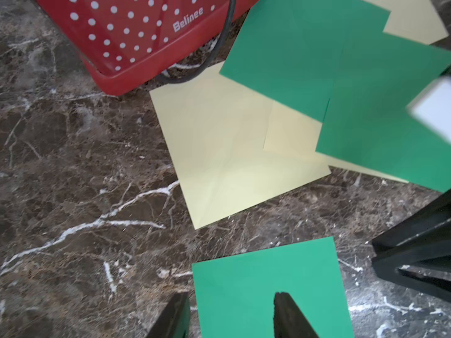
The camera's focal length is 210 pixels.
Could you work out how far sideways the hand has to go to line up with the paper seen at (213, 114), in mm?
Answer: 24 mm to the left
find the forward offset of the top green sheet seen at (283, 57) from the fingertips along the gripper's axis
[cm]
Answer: Roughly 28.4 cm
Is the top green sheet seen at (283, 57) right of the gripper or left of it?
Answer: Right
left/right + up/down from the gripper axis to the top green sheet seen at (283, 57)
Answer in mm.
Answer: 77 mm to the right, 106 mm up
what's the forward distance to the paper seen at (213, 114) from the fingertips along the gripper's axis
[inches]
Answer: Roughly 9.5 in
